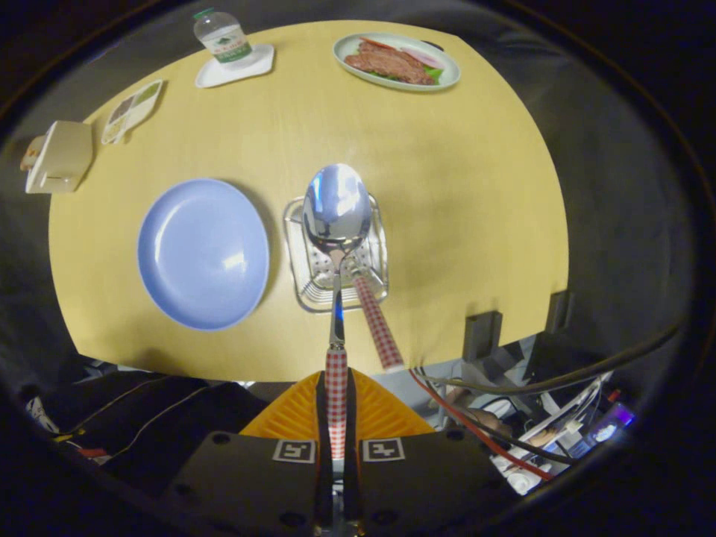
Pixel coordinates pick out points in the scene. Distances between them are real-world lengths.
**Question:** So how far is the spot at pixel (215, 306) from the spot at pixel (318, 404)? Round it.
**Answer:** The actual distance between the spot at pixel (215, 306) and the spot at pixel (318, 404) is close to 0.23 m.

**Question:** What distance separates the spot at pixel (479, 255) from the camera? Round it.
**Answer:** The depth at the spot at pixel (479, 255) is 0.28 m.

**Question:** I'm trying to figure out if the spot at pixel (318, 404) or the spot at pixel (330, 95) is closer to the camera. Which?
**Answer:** Of the spot at pixel (318, 404) and the spot at pixel (330, 95), the lower depth value goes to the spot at pixel (318, 404).

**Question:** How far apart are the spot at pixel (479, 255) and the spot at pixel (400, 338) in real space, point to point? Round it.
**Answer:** In the real scene, the spot at pixel (479, 255) and the spot at pixel (400, 338) are separated by 0.15 m, point to point.

